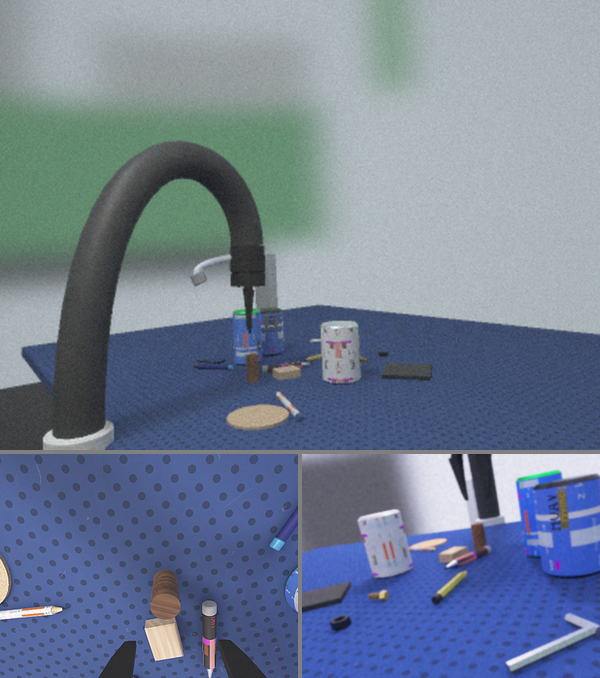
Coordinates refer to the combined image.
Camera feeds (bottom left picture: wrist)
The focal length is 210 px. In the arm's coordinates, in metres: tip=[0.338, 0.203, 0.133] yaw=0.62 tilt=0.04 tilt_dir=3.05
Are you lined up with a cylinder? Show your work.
Cylinder: pixel (165, 595)
Going straight down, the gripper lands at: (174, 602)
Error right in the picture ≈ -0.008 m
Error up in the picture ≈ 0.007 m
Picture right, in the arm's axes = (cos(yaw), sin(yaw)) = (cos(0.62), sin(0.62)) = (0.814, 0.581)
Picture up, in the arm's axes = (-sin(yaw), cos(yaw)) = (-0.581, 0.814)
Move = error right · picture right + error up · picture up = -0.008 · (0.814, 0.581) + 0.007 · (-0.581, 0.814) = (-0.011, 0.001) m
Goal = tip + move = (0.338, 0.203) + (-0.011, 0.001) = (0.327, 0.204) m
Distance to move = √((-0.011)² + 0.001²) = 0.011 m
Lined up (within 0.02 m)? 0.011 < 0.02, so yes
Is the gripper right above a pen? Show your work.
Pen: pixel (296, 516)
Going straight down, the gripper lands at: (174, 602)
Error right in the picture ≈ 0.107 m
Error up in the picture ≈ 0.062 m
Picture right, in the arm's axes = (cos(yaw), sin(yaw)) = (cos(0.62), sin(0.62)) = (0.814, 0.581)
Picture up, in the arm's axes = (-sin(yaw), cos(yaw)) = (-0.581, 0.814)
Move = error right · picture right + error up · picture up = 0.107 · (0.814, 0.581) + 0.062 · (-0.581, 0.814) = (0.051, 0.113) m
Goal = tip + move = (0.338, 0.203) + (0.051, 0.113) = (0.389, 0.316) m
Distance to move = √(0.051² + 0.113²) = 0.124 m
Lined up (within 0.02 m)? 0.124 ≥ 0.02, so no
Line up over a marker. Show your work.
Marker: pixel (209, 636)
Going straight down, the gripper lands at: (174, 602)
Error right in the picture ≈ 0.040 m
Error up in the picture ≈ -0.064 m
Picture right, in the arm's axes = (cos(yaw), sin(yaw)) = (cos(0.62), sin(0.62)) = (0.814, 0.581)
Picture up, in the arm's axes = (-sin(yaw), cos(yaw)) = (-0.581, 0.814)
Move = error right · picture right + error up · picture up = 0.040 · (0.814, 0.581) + (-0.064) · (-0.581, 0.814) = (0.070, -0.029) m
Goal = tip + move = (0.338, 0.203) + (0.070, -0.029) = (0.408, 0.174) m
Distance to move = √(0.070² + (-0.029)²) = 0.076 m
Lined up before the move (within 0.02 m)? 0.076 ≥ 0.02, so no
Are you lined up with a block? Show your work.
Block: pixel (163, 639)
Going straight down, the gripper lands at: (174, 602)
Error right in the picture ≈ -0.009 m
Error up in the picture ≈ -0.066 m
Picture right, in the arm's axes = (cos(yaw), sin(yaw)) = (cos(0.62), sin(0.62)) = (0.814, 0.581)
Picture up, in the arm's axes = (-sin(yaw), cos(yaw)) = (-0.581, 0.814)
Move = error right · picture right + error up · picture up = -0.009 · (0.814, 0.581) + (-0.066) · (-0.581, 0.814) = (0.031, -0.059) m
Goal = tip + move = (0.338, 0.203) + (0.031, -0.059) = (0.369, 0.144) m
Distance to move = √(0.031² + (-0.059)²) = 0.067 m
Lined up (within 0.02 m)? 0.067 ≥ 0.02, so no
